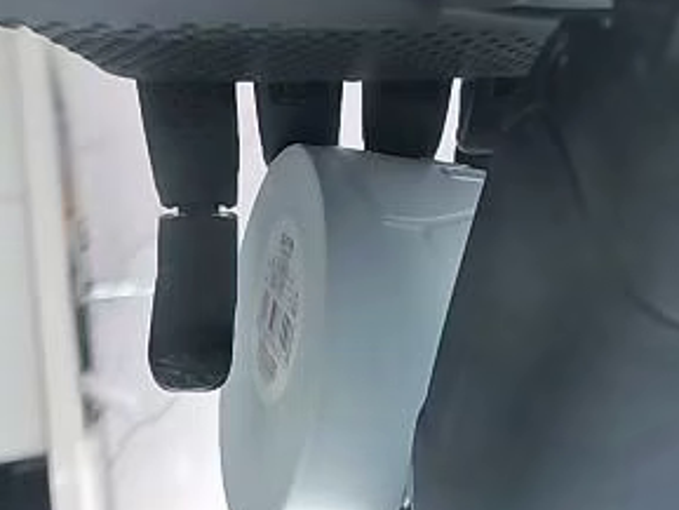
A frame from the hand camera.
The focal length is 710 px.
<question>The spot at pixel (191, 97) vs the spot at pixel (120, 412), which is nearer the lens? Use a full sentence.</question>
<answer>Between the spot at pixel (191, 97) and the spot at pixel (120, 412), the one that comes first in depth is the spot at pixel (191, 97).</answer>
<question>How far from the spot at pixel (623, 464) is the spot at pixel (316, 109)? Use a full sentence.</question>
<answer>The actual distance between the spot at pixel (316, 109) and the spot at pixel (623, 464) is close to 0.088 meters.</answer>
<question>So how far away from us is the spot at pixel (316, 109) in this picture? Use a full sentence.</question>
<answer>The camera depth at the spot at pixel (316, 109) is 0.134 meters.</answer>
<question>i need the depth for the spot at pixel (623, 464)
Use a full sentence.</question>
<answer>The distance between the lens and the spot at pixel (623, 464) is 0.067 meters.</answer>
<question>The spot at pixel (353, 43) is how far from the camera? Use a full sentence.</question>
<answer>From the viewpoint of this photo, the spot at pixel (353, 43) is 0.096 meters away.</answer>
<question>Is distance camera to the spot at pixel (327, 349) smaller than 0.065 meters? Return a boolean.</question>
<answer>false</answer>
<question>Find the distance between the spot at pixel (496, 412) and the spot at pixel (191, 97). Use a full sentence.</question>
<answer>distance from the spot at pixel (496, 412) to the spot at pixel (191, 97) is roughly 0.088 meters</answer>
